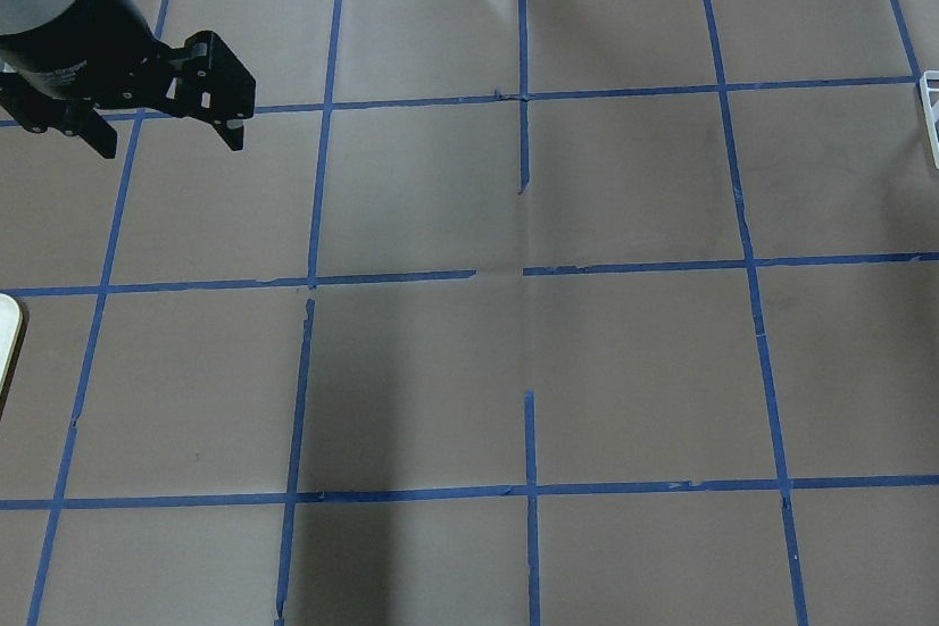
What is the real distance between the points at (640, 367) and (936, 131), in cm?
45.4
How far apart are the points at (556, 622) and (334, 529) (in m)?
0.230
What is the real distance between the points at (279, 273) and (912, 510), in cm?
70.1
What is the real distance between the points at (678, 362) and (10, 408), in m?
0.713
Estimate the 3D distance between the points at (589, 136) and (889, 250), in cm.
35.9
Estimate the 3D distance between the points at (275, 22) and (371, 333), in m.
0.468
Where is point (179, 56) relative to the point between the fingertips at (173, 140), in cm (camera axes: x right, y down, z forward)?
4.5, -3.2, -9.7
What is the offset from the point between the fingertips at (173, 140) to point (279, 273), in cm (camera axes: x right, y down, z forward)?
-2.3, 9.0, 33.8
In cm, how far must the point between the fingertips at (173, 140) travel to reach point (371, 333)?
35.2
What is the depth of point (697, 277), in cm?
86.8
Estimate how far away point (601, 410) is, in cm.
81.3
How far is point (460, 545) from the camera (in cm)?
76.9
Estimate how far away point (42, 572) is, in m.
0.776
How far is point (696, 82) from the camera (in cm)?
98.1
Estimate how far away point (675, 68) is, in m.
0.986
